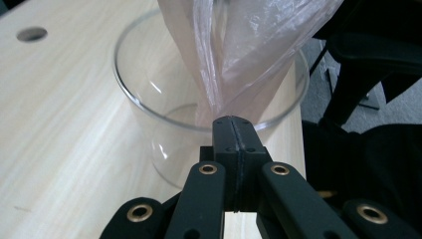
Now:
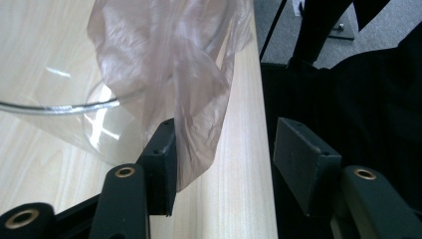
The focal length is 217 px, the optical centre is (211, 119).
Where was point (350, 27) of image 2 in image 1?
[375, 97]
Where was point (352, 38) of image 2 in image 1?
[378, 108]
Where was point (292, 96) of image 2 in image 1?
[323, 152]
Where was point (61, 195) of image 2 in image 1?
hidden
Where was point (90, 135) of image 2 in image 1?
[155, 156]
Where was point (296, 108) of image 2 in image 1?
[327, 164]
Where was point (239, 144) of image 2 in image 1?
hidden
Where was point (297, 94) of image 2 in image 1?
[328, 151]
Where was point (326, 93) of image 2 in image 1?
[358, 154]
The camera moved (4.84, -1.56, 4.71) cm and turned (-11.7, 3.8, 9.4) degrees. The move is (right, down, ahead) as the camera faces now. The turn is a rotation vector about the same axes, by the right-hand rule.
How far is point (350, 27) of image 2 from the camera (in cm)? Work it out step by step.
Match in image 1: (375, 97)
Lens distortion: small
With the camera's turn undone = (375, 97) rotated by (11.7, -3.8, -9.4) degrees = (352, 27)
Shift in x = 352 - 350 = 2 px, too small to triangulate
Estimated depth ≈ 128.5 cm
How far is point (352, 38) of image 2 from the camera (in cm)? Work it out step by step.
Match in image 1: (378, 108)
Lens distortion: small
With the camera's turn undone = (378, 108) rotated by (11.7, -3.8, -9.4) degrees = (355, 38)
Shift in x = 355 - 352 = 3 px, too small to triangulate
Estimated depth ≈ 126.4 cm
